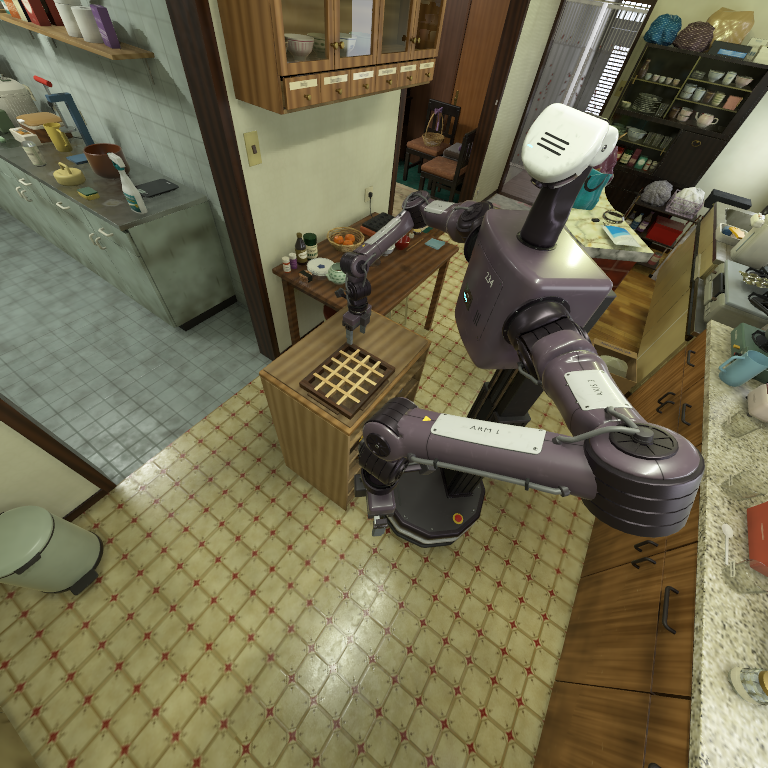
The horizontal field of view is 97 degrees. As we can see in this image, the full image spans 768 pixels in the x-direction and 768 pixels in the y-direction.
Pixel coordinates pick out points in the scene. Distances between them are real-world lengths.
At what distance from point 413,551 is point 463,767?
731 millimetres

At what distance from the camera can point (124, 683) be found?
126.7 centimetres

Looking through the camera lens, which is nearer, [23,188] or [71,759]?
[71,759]

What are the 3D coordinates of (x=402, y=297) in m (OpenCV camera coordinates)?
(0.099, -0.462, 1.790)

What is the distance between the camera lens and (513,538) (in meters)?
1.744

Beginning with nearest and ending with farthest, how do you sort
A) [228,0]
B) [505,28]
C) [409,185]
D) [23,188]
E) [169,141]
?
[228,0]
[169,141]
[23,188]
[505,28]
[409,185]

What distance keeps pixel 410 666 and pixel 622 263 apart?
2.864m

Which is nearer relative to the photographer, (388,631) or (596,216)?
(388,631)

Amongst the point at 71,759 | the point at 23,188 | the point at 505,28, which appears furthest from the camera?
the point at 505,28

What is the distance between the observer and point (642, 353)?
255.4 centimetres

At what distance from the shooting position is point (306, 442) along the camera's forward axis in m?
1.426

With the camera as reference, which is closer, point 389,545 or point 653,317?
point 389,545

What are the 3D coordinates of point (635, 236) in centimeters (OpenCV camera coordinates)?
(191.7, -112.4, 255.1)

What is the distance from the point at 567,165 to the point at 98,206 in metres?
2.397

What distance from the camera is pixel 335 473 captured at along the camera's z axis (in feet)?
4.792

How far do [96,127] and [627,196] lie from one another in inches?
187.72

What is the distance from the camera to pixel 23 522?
1.229 meters

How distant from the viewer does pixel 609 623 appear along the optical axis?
48.37 inches

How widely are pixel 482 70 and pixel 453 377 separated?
3.978 m

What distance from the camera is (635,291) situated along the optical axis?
3382 millimetres

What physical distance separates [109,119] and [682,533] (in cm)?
370.1

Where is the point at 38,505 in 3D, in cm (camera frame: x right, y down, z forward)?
(-146.8, 51.6, 142.3)

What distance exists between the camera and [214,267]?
7.726 feet
